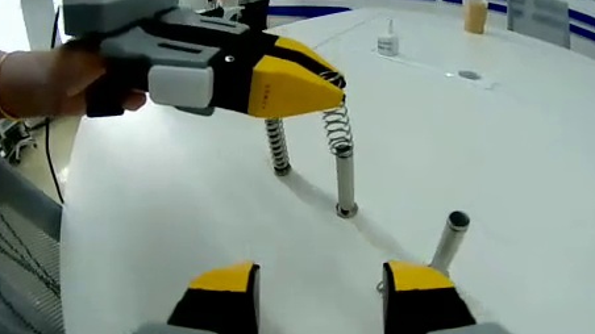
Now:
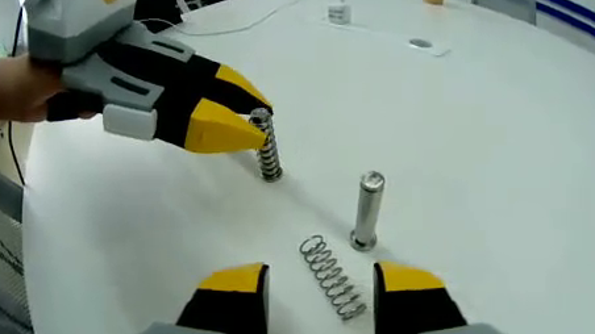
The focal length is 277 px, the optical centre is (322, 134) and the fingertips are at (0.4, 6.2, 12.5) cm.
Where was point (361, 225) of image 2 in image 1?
[438, 260]
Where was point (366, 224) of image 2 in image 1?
[444, 260]
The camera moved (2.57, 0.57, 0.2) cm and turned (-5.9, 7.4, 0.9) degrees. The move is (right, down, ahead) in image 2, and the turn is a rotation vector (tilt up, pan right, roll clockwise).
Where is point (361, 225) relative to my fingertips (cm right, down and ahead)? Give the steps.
Same point in image 1: (438, 260)
Lens distortion: too large to triangulate
Depth by eye ≈ 14.3 cm
Right of the camera ≈ 2.1 cm
Down from the camera ≈ 4.9 cm
Offset = (right, down, depth) - fingertips = (2.1, 4.9, 14.3) - (0.4, 6.2, 12.5) = (1.7, -1.3, 1.8) cm
Between the fingers? no
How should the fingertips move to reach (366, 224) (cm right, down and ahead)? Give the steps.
Same point in image 1: (444, 260)
Lens distortion: too large to triangulate
Depth by eye ≈ 14.1 cm
Right of the camera ≈ 2.3 cm
Down from the camera ≈ 4.8 cm
Offset = (right, down, depth) - fingertips = (2.3, 4.8, 14.1) - (0.4, 6.2, 12.5) = (1.9, -1.4, 1.6) cm
Between the fingers? no
